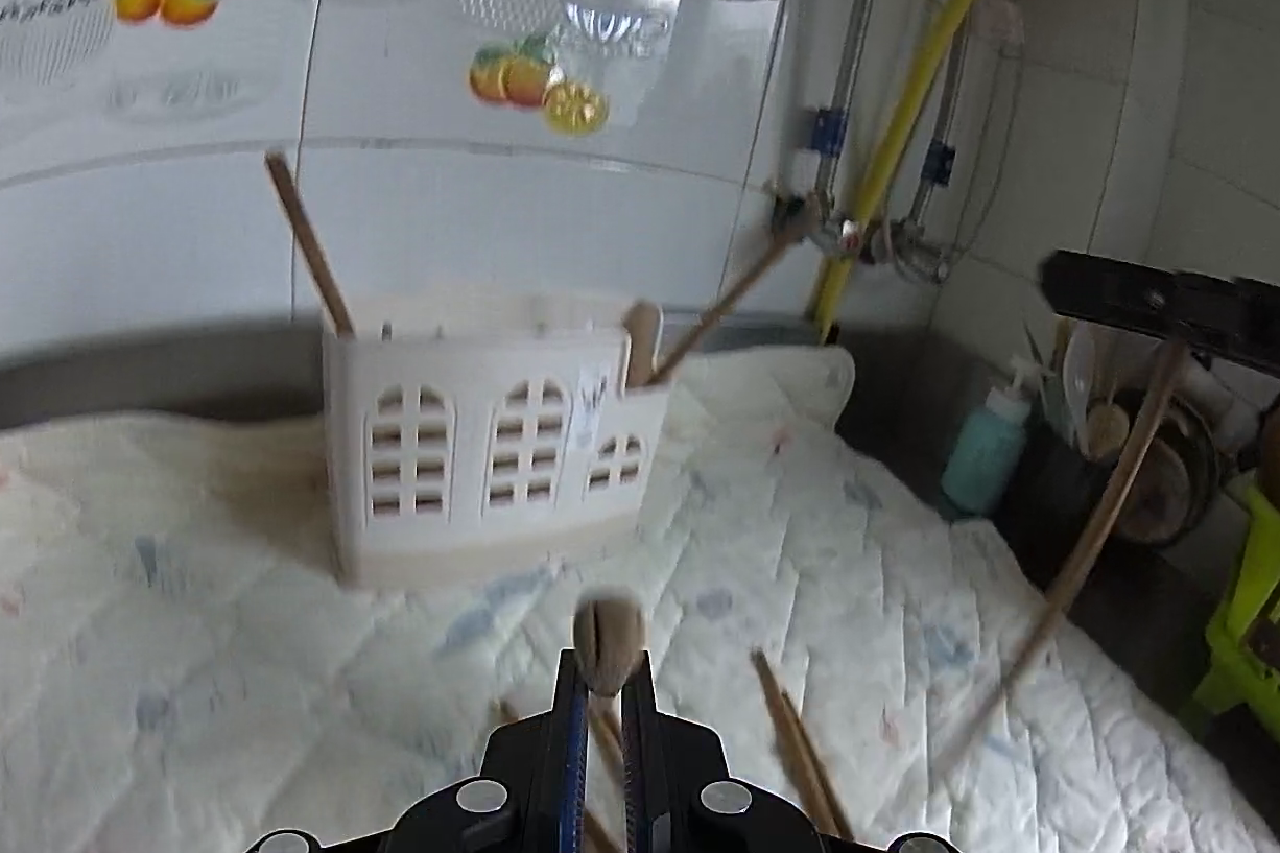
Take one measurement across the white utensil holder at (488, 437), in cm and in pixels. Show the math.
True span: about 15.6 cm
Edges: (487, 295), (511, 570)
Apparent span = sqrt((511 - 487)^2 + (570 - 295)^2) = 276 px
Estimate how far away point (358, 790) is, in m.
0.23
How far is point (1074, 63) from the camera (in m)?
0.41
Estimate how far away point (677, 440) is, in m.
0.51
